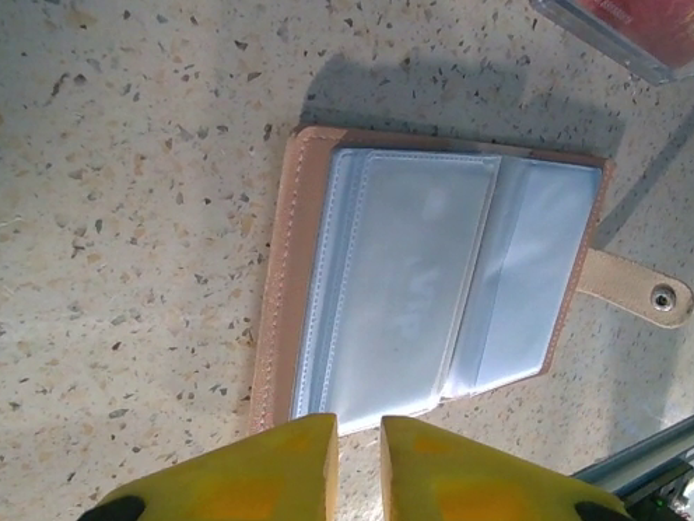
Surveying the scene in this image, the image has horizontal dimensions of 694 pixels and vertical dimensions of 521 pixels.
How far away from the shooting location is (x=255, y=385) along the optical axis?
160 mm

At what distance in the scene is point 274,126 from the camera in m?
0.138

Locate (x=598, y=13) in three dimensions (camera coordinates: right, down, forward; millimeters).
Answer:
(85, -84, 180)

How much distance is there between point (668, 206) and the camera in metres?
0.292

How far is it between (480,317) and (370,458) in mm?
70

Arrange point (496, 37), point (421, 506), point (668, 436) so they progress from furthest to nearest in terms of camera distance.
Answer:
point (668, 436), point (496, 37), point (421, 506)

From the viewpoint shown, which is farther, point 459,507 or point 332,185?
point 332,185

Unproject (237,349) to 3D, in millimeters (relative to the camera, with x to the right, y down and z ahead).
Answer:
(-31, 25, 157)

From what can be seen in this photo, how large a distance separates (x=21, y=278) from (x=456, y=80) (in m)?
0.131

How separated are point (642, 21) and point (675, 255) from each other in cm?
18.4

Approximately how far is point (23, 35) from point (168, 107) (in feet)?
0.099

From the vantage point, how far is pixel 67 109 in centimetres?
11.0

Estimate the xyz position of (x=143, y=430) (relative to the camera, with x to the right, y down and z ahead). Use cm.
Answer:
(-5.5, 4.6, 14.9)

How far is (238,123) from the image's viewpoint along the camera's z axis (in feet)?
0.434

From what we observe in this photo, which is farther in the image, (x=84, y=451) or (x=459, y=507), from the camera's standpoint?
(x=84, y=451)

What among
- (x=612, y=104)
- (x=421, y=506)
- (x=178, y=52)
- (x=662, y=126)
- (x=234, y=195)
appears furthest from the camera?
(x=662, y=126)

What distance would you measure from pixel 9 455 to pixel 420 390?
127 mm

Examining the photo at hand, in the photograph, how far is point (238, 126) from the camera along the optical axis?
0.132 metres

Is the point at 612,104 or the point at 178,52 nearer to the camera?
the point at 178,52

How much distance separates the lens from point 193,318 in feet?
0.476

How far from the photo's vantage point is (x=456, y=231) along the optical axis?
0.177 m

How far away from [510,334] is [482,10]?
0.408 ft

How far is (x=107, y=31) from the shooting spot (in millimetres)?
108
